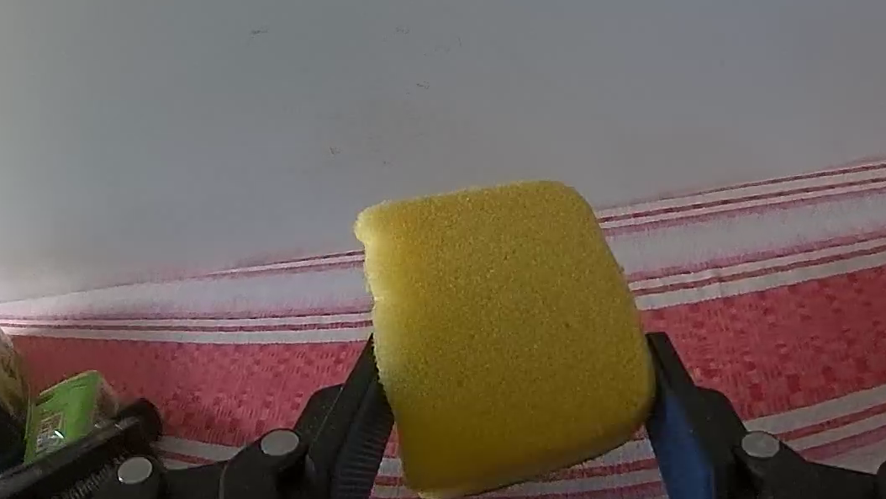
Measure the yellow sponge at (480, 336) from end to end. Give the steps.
Physical size ≈ 5.2 cm
Opposite edges: (377, 362), (633, 298)
Size in the image = √((633 - 377)² + (362 - 298)²) = 264 px
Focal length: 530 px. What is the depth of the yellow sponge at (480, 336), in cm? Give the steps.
Distance from the camera = focal length × physical size / size in the image = 530 × 5.2 / 264 = 10.4 cm
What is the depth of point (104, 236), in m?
0.269
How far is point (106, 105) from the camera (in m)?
0.211
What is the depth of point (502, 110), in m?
0.220
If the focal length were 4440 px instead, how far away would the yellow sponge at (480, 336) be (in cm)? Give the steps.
Distance from the camera = focal length × physical size / size in the image = 4440 × 5.2 / 264 = 87.5 cm
